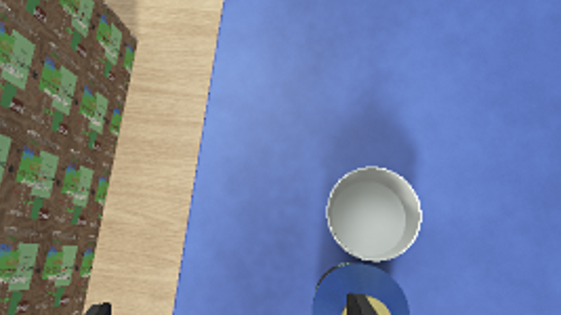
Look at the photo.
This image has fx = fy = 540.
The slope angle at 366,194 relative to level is 2 deg.
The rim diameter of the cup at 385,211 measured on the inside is 7.8 cm.
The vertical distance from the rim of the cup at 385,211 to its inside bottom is 5.8 cm.
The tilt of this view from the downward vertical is 11 deg.
